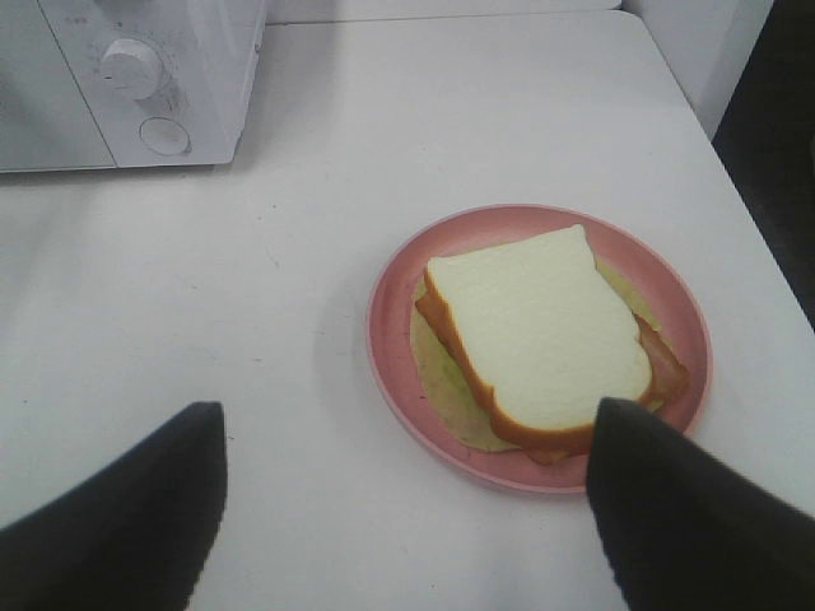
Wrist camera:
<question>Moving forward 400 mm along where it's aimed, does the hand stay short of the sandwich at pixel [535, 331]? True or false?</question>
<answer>false</answer>
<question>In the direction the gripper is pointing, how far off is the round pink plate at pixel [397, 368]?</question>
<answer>25.3 cm or so.</answer>
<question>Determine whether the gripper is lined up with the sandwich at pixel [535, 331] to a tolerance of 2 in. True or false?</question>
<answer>false</answer>
